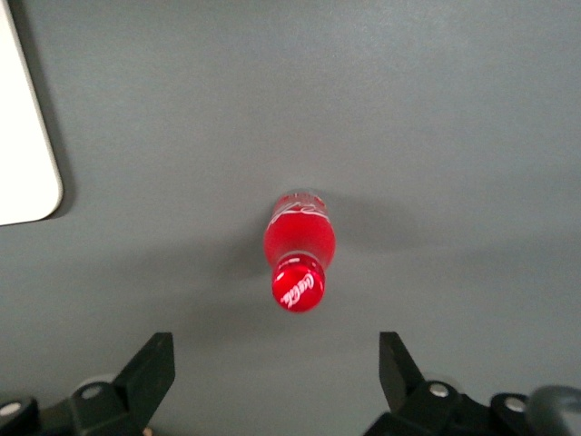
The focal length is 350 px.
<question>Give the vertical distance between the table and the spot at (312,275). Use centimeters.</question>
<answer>around 16.8 centimeters</answer>
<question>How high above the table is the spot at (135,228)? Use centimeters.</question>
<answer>around 0.0 centimeters</answer>
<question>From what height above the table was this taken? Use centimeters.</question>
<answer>around 33.6 centimeters</answer>
